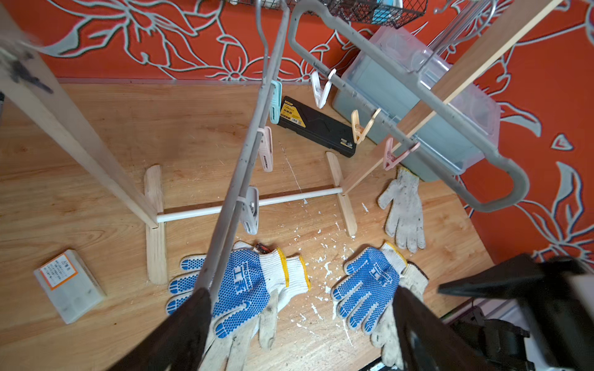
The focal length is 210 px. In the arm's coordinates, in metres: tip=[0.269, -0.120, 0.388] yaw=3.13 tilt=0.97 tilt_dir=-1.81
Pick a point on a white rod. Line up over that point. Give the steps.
White rod: at (203, 211)
Going straight down, the gripper lands at: (244, 291)
Error right in the image: about -0.100 m
Error up in the image: about 0.137 m
Image right, in the arm's axes = (cos(yaw), sin(yaw)) = (cos(3.13), sin(3.13)) = (-1.000, 0.012)
Image up, in the arm's axes = (-sin(yaw), cos(yaw)) = (-0.012, -1.000)
Move = error right * image right + error up * image up = -0.100 * (-1.000, 0.012) + 0.137 * (-0.012, -1.000) = (0.098, -0.138) m
Goal = tip + move = (0.269, -0.120) + (0.098, -0.138) = (0.367, -0.258) m
Distance to move = sqrt(0.098^2 + (-0.138)^2) = 0.169 m
Lined up already (within 0.02 m)? 0.169 >= 0.02, so no
